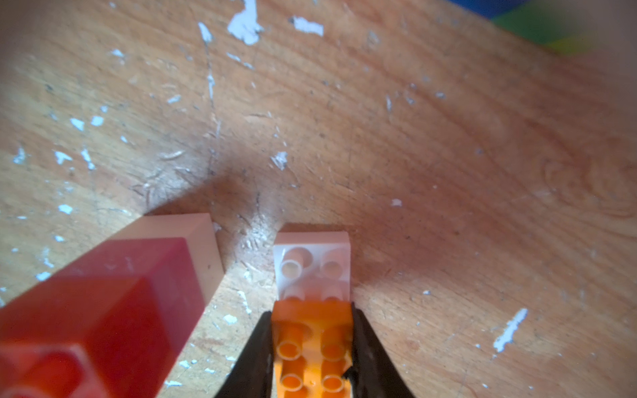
Q1. Which of the two, point [234, 214] or point [184, 291], is further from the camera?
A1. point [234, 214]

Q2. Between point [273, 357] and point [224, 369], which is at greater depth?
A2. point [224, 369]

Q3. Is point [192, 185] in excess of 5 in from the lens? (Y/N)
A3. N

Q4. Camera-to-point [434, 159] range?
A4. ~3.5 in

Q5. If I drew a straight line from point [224, 369] to point [234, 214], how long would it be?
A5. ~3.7 in

Q6. Let me know whether point [415, 148] is farther from the camera than 7 in. (Y/N)
A6. N

Q7. How far is point [415, 148] to point [273, 357]?
A7. ~3.6 in

